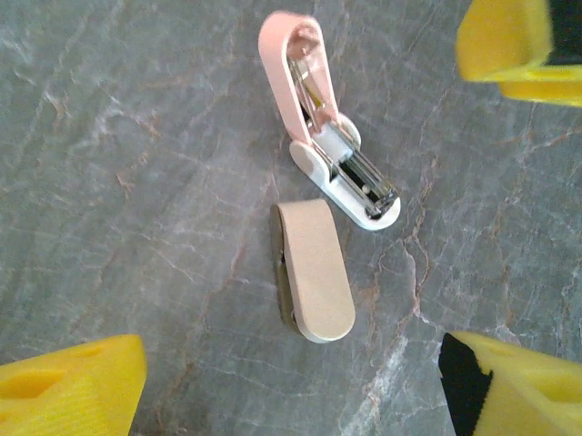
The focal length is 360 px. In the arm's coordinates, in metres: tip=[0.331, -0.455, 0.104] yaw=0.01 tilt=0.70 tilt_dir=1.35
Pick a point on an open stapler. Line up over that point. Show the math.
Open stapler: at (321, 156)
Spot straight below the gripper: (260, 327)
Gap right in the image ≈ 0.027 m
Gap up in the image ≈ 0.081 m
Image right, in the arm's axes = (cos(yaw), sin(yaw)) = (cos(0.01), sin(0.01)) = (1.000, 0.010)
Image up, in the arm's axes = (-sin(yaw), cos(yaw)) = (-0.010, 1.000)
Move = gap right × image right + gap up × image up = 0.027 × (1.000, 0.010) + 0.081 × (-0.010, 1.000) = (0.026, 0.081) m
Target = tip + move = (0.331, -0.455) + (0.026, 0.081) = (0.357, -0.374) m
Length of the move = √(0.026² + 0.081²) = 0.085 m
Lined up to begin with (within 0.02 m)? 0.085 ≥ 0.02, so no
